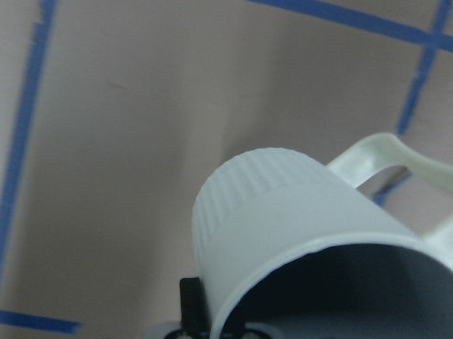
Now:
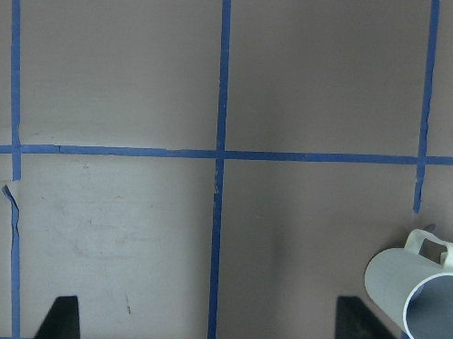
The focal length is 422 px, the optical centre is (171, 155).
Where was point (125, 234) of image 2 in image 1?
out of view
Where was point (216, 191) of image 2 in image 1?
[38, 17]
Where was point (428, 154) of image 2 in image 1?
[445, 30]
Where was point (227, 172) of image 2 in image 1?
out of view
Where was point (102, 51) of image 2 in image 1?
out of view
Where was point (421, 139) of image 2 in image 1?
out of view
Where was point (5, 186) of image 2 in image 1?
out of view
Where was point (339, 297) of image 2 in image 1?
on the gripper
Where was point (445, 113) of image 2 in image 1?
out of view
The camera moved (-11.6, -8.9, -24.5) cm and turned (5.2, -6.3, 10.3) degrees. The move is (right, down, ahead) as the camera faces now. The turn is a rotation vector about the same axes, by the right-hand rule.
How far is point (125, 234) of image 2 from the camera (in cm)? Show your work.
Match in image 1: out of view, so can't triangulate
Depth ≈ 51.1 cm
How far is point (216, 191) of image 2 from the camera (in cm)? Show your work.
Match in image 1: (38, 17)
Lens distortion: small
Corrected for the turn = (38, 17) rotated by (-5.2, 6.3, -10.3) degrees = (72, 82)
Disparity in x = 72 - 216 = -144 px
Pixels from centre = 72 - 171 = -99 px
Depth = (focal length × move right - pixels from centre × move ahead) / disparity = (422 × (-11.6) - (-99) × (-24.5)) / (-144) = (-4895.2 - 2425.5) / (-144) = -7320.7 / (-144) = 50.8 cm
